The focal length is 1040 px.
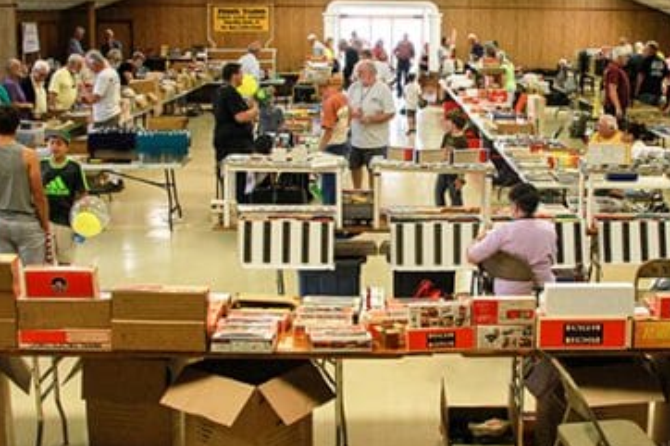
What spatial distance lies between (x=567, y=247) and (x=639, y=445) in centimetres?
270

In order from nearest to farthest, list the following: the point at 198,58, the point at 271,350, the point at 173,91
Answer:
the point at 271,350, the point at 173,91, the point at 198,58

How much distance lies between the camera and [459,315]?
505 centimetres

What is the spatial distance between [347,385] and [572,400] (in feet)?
6.13

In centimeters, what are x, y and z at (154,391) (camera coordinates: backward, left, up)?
(-521, 88, -83)

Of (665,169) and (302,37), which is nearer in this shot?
(665,169)

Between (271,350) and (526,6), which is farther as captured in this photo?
(526,6)

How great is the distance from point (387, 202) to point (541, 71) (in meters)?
14.7

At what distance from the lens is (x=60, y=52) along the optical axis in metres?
22.3

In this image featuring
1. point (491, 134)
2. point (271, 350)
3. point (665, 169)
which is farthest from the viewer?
point (491, 134)

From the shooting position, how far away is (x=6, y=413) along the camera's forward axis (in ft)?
16.9

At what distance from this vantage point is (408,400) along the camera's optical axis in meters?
6.08

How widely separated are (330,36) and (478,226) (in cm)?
1929

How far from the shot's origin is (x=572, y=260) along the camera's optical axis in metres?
7.00

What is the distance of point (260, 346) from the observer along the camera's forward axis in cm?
493

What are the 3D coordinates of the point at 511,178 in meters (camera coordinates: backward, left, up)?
(-10.37, -1.78, 0.45)

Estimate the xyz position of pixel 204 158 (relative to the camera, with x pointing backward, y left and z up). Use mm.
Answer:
(-15280, 1884, 945)

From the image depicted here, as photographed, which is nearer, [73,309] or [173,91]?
[73,309]

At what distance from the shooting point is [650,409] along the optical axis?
564 centimetres

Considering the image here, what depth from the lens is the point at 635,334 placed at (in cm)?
493

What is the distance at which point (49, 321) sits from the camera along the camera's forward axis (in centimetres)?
500

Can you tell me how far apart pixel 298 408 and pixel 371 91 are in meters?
4.98

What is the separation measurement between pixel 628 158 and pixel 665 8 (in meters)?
16.8
